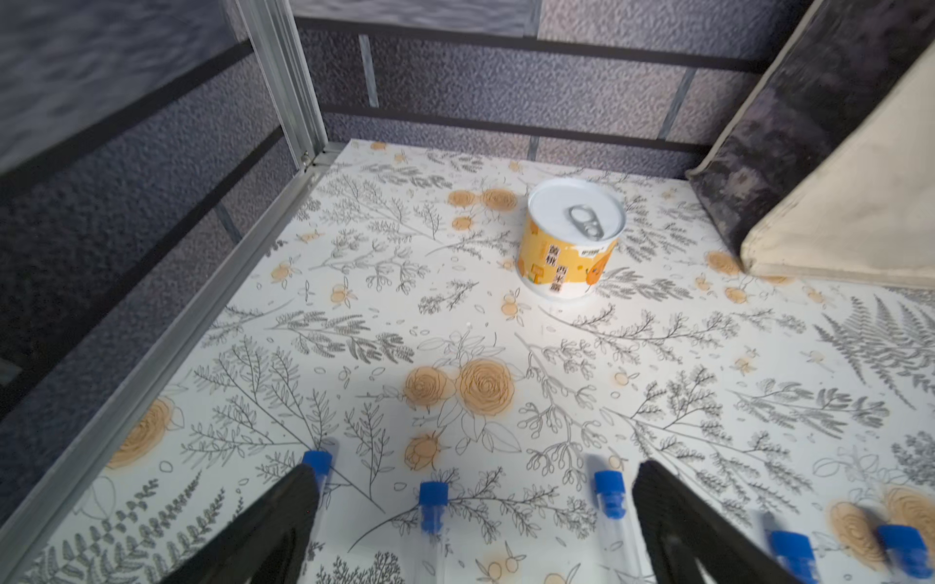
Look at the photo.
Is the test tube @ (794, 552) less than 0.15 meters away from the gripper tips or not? Nope
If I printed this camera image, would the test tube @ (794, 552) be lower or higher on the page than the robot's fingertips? Lower
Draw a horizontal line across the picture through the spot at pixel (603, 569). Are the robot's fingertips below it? Nope
